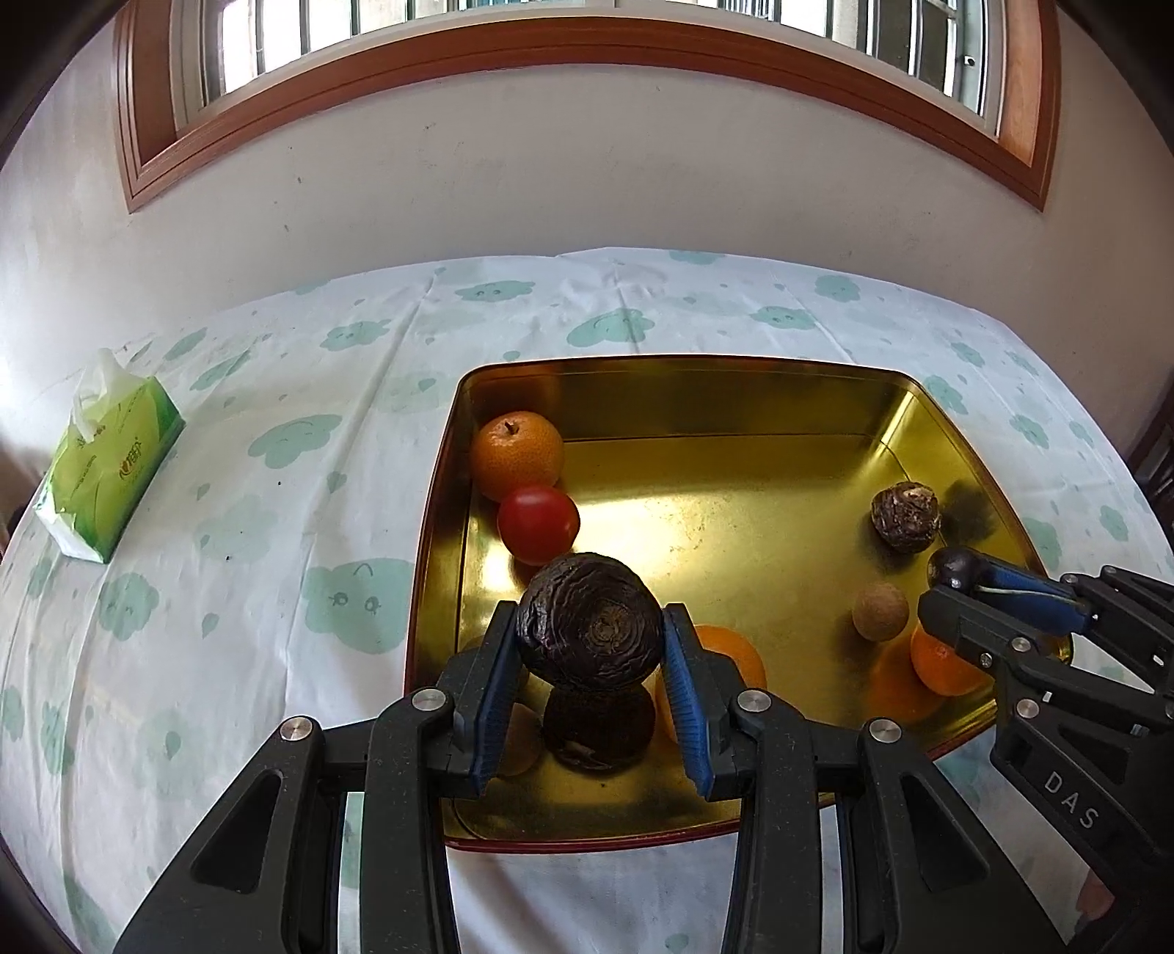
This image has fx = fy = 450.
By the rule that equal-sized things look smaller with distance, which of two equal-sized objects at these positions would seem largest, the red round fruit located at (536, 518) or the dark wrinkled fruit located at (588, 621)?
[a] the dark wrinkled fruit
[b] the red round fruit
[a] the dark wrinkled fruit
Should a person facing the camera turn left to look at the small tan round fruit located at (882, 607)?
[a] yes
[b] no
[a] yes
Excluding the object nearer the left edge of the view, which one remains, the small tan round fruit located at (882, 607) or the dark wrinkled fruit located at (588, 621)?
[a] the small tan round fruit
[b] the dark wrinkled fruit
[a] the small tan round fruit
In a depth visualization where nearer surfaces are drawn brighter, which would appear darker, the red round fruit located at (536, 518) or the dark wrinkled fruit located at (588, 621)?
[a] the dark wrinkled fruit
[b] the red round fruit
[b] the red round fruit
